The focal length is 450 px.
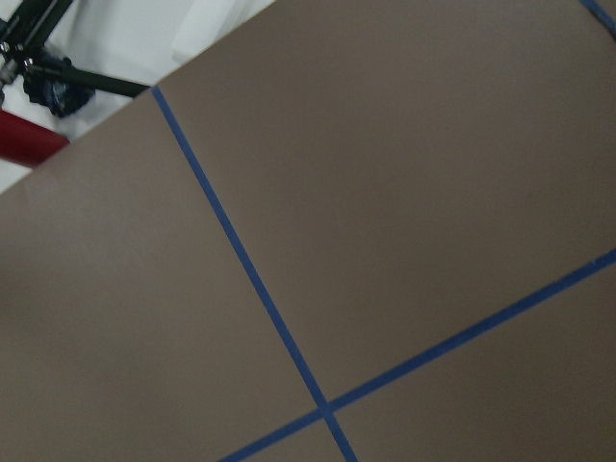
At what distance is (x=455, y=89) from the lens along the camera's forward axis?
0.422m

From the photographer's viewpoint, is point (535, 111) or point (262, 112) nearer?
point (535, 111)

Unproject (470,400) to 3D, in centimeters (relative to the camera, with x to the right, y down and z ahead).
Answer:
(14.0, 14.5, 38.7)

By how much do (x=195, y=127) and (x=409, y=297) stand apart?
285 millimetres

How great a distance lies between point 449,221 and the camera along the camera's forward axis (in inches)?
16.10

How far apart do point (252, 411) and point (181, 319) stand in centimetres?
11.7

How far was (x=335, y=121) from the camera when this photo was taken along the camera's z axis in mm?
446

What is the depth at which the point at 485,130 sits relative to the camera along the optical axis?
16.17 inches

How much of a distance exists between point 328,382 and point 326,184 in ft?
0.620

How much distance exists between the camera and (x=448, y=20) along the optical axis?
0.432m

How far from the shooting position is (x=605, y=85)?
0.391m

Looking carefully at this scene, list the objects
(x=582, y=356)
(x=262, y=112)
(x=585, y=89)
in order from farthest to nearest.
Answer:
(x=262, y=112), (x=585, y=89), (x=582, y=356)

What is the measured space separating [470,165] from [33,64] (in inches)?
22.50

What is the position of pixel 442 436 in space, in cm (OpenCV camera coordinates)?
(11.6, 17.7, 38.9)

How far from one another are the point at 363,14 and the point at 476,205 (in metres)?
0.224

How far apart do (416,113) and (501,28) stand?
110 mm

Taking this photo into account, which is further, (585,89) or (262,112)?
(262,112)

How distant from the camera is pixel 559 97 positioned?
399 millimetres

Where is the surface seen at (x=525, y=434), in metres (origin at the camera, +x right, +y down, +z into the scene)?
(0.181, 0.169, 0.374)

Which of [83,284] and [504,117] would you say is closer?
[504,117]

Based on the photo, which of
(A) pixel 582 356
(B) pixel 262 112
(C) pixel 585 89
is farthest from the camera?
(B) pixel 262 112

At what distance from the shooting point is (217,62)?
0.486 meters

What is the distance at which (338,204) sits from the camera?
0.436 metres
